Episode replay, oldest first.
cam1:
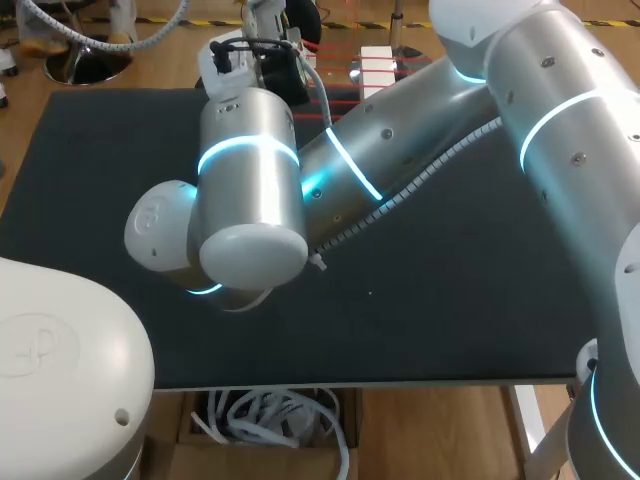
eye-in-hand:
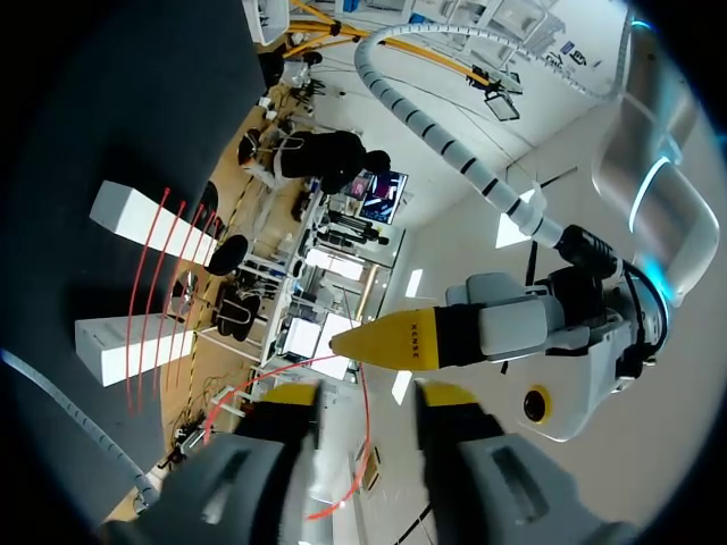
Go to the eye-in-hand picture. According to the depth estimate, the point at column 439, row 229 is 15.2 ft from the camera.
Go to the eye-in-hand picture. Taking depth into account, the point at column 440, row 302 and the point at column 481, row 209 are 5.0 ft apart.
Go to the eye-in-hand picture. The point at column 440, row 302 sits 11.6 ft from the camera.
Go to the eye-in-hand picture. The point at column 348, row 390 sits 15.2 ft from the camera.
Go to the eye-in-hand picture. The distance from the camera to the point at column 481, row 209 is 10.1 ft.
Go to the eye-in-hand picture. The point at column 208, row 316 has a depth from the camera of 6.4 ft.
